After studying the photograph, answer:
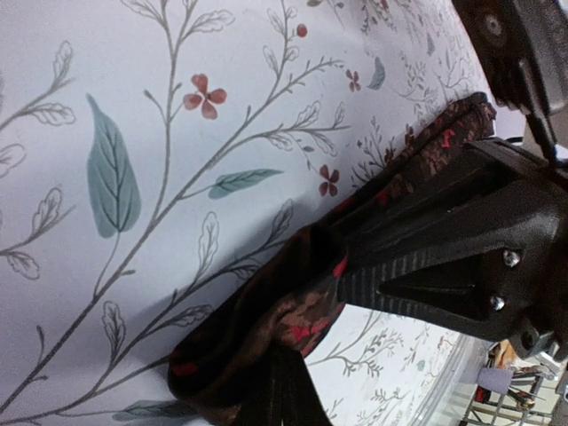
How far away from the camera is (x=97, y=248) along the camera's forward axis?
64 mm

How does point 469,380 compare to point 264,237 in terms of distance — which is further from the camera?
point 469,380

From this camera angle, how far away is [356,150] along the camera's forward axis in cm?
13.8

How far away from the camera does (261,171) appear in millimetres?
99

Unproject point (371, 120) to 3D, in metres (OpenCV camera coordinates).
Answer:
(0.047, -0.046, 0.148)

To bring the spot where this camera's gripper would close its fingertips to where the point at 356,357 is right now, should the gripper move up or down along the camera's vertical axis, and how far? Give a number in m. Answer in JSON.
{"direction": "down", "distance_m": 0.029}

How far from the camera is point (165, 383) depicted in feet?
0.249

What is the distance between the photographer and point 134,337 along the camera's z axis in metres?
0.071

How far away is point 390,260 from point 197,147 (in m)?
0.070

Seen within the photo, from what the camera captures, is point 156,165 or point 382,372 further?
point 382,372

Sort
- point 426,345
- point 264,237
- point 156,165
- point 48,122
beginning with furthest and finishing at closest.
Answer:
point 426,345, point 264,237, point 156,165, point 48,122

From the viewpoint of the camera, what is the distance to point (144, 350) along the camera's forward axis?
0.237 feet

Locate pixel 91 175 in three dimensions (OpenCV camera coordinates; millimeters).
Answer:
(-46, -8, 63)

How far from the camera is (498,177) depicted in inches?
3.95

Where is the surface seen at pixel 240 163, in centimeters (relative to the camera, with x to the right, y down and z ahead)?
(-1.3, -1.4, 9.3)

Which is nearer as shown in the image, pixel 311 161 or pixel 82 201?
pixel 82 201

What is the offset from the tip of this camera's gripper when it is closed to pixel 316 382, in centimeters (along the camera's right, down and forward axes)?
(1.6, 3.0, 3.1)

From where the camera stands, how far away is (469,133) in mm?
249

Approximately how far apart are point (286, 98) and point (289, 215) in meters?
0.043

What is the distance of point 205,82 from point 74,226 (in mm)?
54

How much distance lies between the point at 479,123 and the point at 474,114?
22mm

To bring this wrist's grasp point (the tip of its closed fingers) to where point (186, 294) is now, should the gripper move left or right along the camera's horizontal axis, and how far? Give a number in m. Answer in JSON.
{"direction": "left", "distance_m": 0.027}

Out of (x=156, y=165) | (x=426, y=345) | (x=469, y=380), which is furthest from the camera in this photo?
(x=469, y=380)

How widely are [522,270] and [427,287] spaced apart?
39 millimetres

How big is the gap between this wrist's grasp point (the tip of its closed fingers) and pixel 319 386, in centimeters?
5.0

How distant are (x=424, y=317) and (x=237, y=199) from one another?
0.083 m

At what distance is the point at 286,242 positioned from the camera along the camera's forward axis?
108 millimetres
